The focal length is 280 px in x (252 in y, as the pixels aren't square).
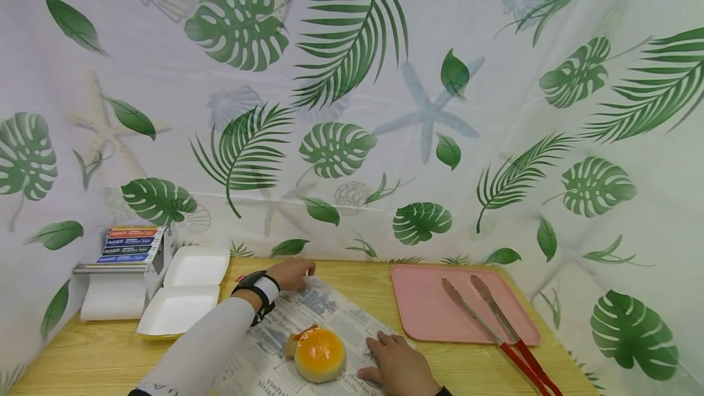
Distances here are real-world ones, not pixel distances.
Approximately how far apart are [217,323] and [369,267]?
1.463ft

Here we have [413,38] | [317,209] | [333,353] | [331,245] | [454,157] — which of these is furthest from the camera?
[331,245]

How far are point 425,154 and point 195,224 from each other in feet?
1.79

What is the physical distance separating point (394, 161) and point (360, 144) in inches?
3.23

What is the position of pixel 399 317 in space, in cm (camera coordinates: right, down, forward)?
(12.4, 29.2, 62.5)

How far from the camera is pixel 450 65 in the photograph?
18.81 inches

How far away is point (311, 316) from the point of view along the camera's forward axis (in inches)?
23.81

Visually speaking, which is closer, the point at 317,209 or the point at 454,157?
the point at 454,157

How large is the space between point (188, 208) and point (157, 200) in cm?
6.4

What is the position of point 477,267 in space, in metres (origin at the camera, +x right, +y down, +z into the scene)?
(0.386, 0.222, 0.814)

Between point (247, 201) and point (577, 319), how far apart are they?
741 mm

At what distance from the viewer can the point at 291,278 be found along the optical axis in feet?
1.80

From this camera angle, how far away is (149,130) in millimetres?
520

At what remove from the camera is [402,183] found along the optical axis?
0.61 m

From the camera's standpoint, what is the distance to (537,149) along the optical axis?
0.60 metres

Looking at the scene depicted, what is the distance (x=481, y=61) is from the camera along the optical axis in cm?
47.4

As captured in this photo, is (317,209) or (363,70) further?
(317,209)

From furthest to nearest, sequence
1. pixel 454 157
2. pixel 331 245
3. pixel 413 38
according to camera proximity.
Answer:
pixel 331 245, pixel 454 157, pixel 413 38

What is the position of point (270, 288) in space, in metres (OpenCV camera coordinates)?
(-0.123, 0.173, 0.486)

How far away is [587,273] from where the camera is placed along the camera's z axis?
56.2cm

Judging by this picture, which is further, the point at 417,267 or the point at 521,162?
the point at 417,267

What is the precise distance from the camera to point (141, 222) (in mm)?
634

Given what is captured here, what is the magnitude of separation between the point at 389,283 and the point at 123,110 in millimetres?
675
